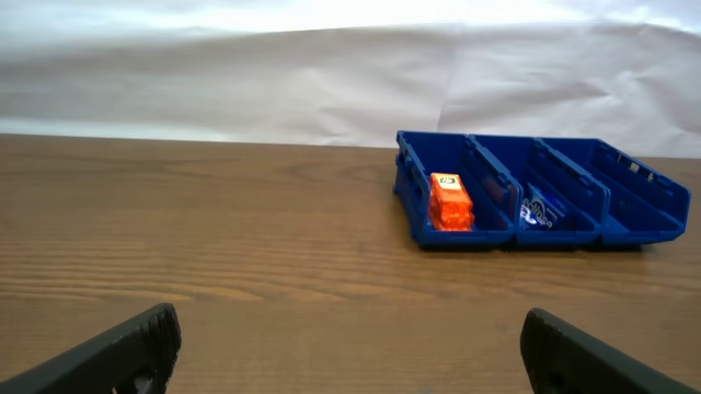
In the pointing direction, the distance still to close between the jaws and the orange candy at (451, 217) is 29 cm.
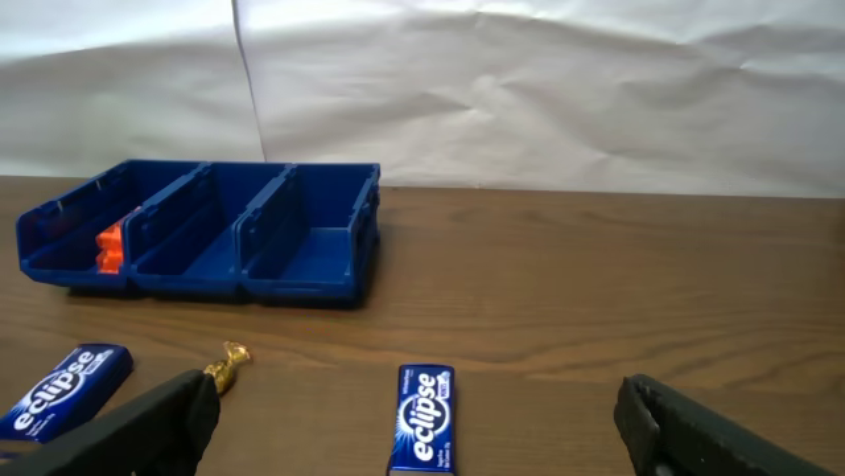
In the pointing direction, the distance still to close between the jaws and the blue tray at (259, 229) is 27 cm.
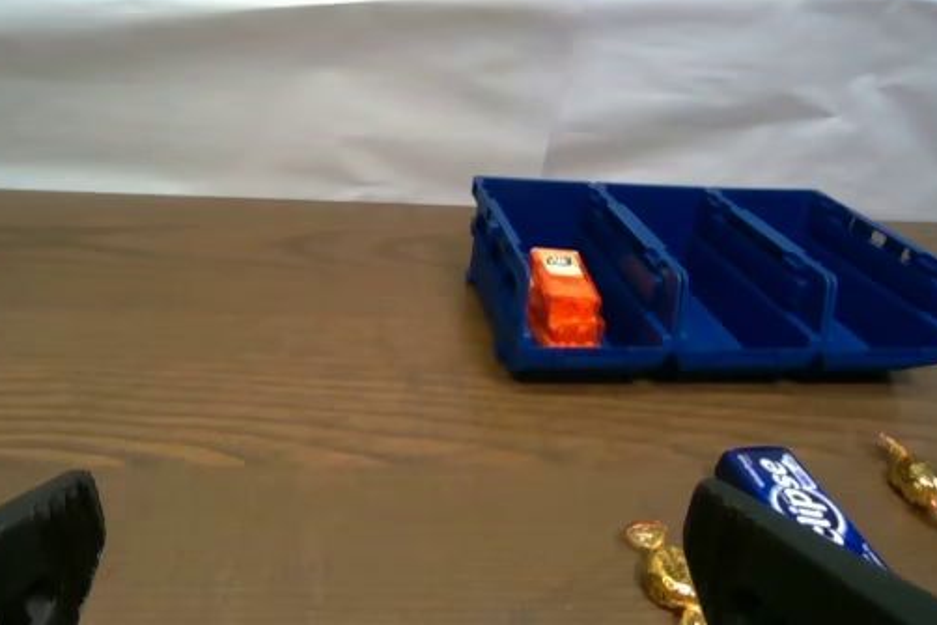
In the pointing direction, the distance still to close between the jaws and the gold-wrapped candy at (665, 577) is 12 cm.
